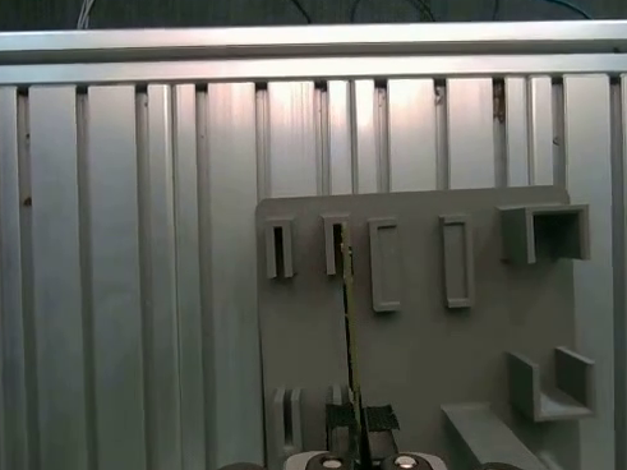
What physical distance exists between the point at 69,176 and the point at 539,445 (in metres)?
0.359

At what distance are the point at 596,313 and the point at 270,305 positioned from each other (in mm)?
219

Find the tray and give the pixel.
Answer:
[430,353]

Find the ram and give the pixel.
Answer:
[349,327]

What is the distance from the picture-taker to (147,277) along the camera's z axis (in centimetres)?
34.0

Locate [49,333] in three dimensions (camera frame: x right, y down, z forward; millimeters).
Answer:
(-176, 66, 339)

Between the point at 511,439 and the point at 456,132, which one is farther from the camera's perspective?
the point at 456,132

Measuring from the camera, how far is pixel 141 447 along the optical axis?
33.9cm

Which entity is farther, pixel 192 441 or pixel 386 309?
pixel 192 441

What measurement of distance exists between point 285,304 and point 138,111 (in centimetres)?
16.2

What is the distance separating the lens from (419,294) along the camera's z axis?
328 millimetres

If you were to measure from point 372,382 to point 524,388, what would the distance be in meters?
0.094

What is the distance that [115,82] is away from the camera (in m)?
0.337

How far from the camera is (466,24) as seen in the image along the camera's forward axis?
1.088 ft

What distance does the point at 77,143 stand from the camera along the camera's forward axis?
13.36 inches

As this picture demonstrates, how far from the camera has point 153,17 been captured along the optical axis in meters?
1.176

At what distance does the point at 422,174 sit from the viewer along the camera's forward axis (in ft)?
1.095

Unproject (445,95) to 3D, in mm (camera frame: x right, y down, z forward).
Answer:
(89, -94, 337)

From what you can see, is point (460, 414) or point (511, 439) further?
point (460, 414)
